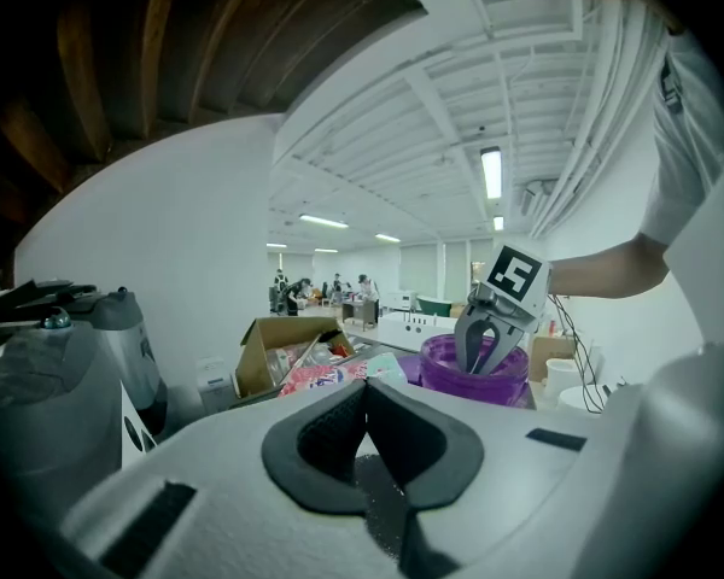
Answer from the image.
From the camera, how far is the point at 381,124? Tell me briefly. About 1.41 m.
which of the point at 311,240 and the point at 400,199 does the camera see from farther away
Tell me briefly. I'd go with the point at 311,240.
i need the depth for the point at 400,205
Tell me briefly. About 3.46 m from the camera.
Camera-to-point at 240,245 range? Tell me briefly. Around 1.08 m.
